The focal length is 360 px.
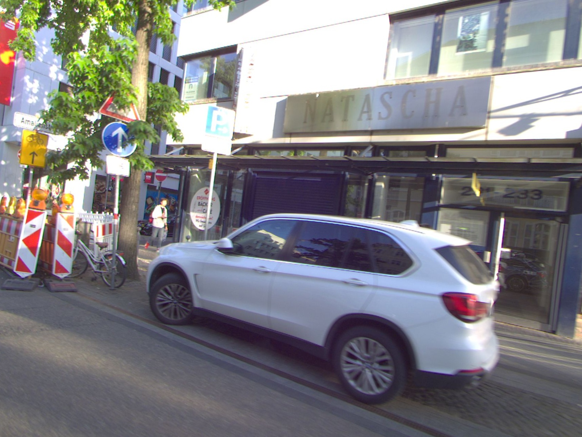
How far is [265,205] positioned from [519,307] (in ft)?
25.2

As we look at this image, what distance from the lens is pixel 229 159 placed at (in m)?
9.82

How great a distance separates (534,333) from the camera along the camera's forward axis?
702 centimetres

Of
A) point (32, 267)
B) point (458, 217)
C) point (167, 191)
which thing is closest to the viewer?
point (32, 267)

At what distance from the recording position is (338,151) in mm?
9765

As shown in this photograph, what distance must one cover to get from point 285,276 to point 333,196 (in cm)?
608

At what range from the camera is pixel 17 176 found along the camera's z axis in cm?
1987

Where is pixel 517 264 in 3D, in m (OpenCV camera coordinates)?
(10.36, 2.02, 16.40)

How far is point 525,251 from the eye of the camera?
16019 mm

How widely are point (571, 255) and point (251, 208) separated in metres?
7.92

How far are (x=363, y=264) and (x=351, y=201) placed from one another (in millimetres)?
9176

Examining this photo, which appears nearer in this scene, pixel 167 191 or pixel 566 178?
pixel 566 178

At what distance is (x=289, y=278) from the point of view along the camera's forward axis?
13.0 ft

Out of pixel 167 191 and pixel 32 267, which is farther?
pixel 167 191

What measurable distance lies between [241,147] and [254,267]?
7.70 metres

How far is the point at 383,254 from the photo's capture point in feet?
11.9

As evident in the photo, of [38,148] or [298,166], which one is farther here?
[298,166]

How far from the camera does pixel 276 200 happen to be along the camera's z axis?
10820 millimetres

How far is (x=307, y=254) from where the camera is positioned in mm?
3820

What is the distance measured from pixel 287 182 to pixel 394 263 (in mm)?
7261

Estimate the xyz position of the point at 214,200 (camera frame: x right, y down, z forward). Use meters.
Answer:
(-2.53, -0.57, 11.87)

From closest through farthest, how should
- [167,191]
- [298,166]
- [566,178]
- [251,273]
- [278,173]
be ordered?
[251,273] → [566,178] → [298,166] → [278,173] → [167,191]

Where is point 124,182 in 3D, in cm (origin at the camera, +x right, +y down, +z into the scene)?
(-342, -70, 737)
